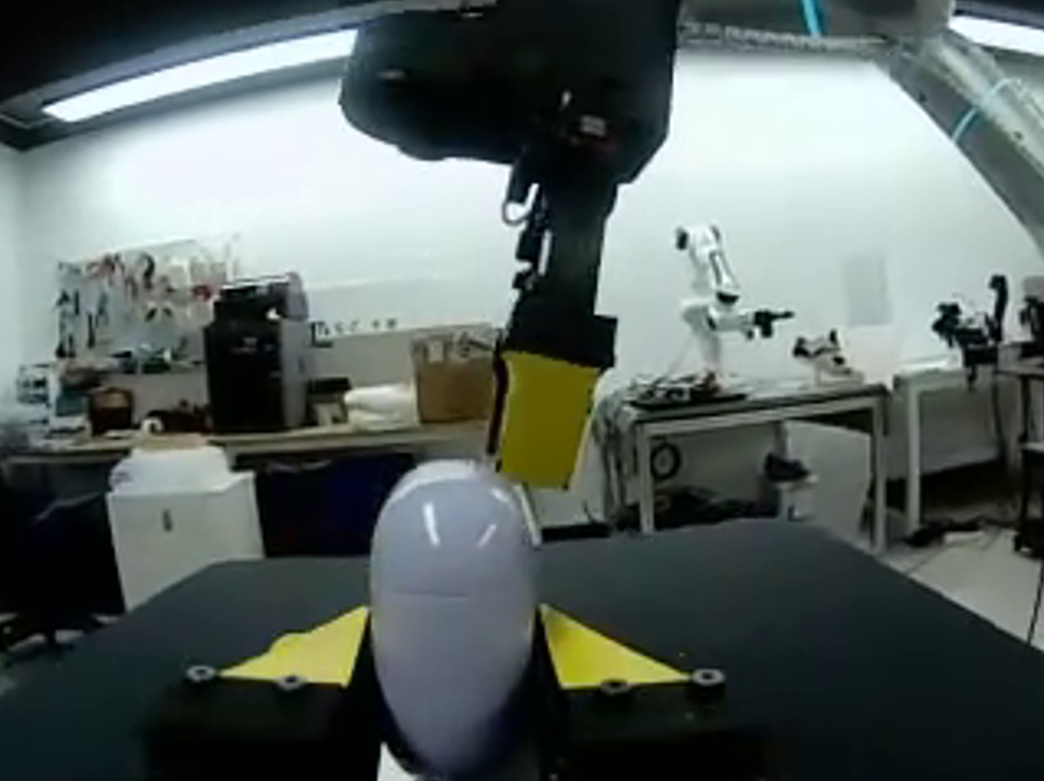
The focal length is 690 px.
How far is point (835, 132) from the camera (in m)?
3.071
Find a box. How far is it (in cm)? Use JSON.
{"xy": [451, 365], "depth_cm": 253.0}
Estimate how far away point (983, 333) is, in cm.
236.8
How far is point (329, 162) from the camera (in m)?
3.323
